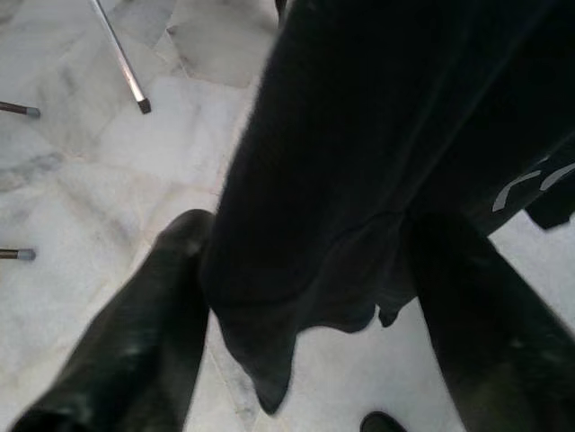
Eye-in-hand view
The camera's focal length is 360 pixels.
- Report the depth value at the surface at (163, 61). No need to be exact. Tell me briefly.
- Approximately 0.98 metres.
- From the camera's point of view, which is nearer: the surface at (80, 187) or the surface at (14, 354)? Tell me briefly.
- Should be the surface at (14, 354).
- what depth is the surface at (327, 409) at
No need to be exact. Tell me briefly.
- Somewhere near 0.62 metres.
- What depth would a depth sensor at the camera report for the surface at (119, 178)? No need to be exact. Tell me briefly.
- Looks like 0.85 metres.
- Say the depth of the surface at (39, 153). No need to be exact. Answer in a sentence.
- The depth is 0.90 metres.
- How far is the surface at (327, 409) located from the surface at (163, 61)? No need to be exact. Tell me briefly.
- approx 0.93 metres
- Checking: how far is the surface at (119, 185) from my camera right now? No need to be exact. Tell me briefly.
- Somewhere near 0.84 metres.
